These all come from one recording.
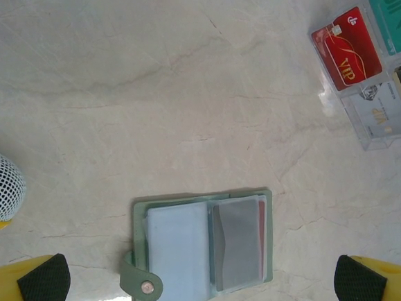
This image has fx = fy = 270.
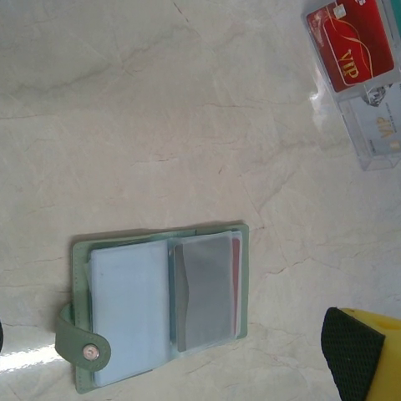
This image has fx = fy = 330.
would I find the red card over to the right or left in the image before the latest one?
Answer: Right.
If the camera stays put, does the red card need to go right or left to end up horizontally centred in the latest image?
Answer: Left.
